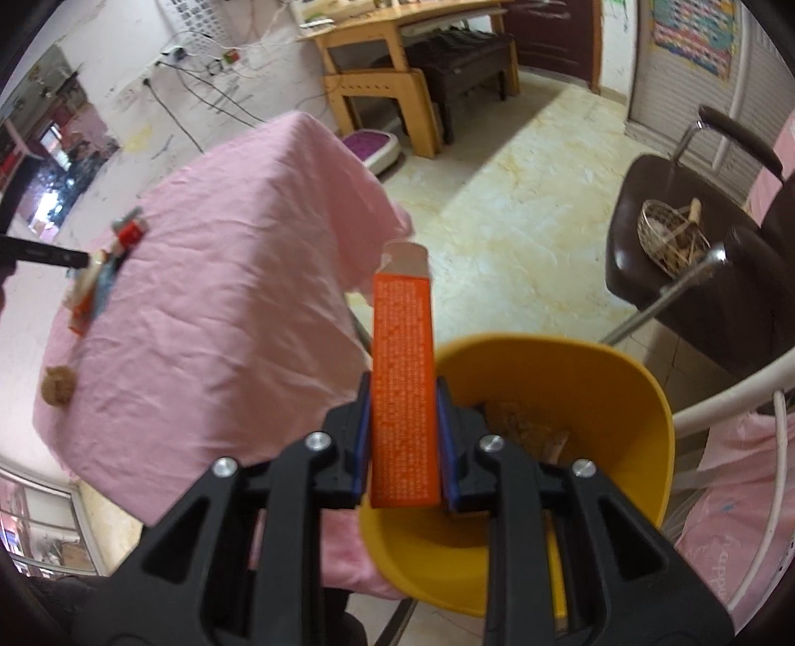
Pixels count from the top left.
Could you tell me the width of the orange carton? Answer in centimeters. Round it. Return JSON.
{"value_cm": 2}
